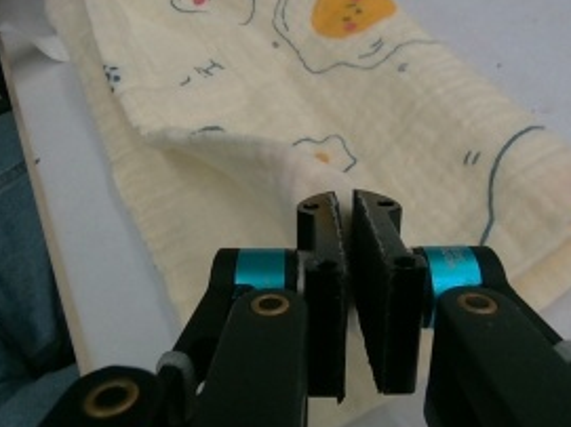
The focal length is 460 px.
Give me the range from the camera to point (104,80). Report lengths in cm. 23.3 cm, roughly.
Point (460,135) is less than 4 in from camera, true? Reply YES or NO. NO
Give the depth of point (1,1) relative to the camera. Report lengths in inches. 12.9 in from the camera.
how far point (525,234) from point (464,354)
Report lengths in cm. roughly 9.7 cm
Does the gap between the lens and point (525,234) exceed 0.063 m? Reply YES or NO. YES
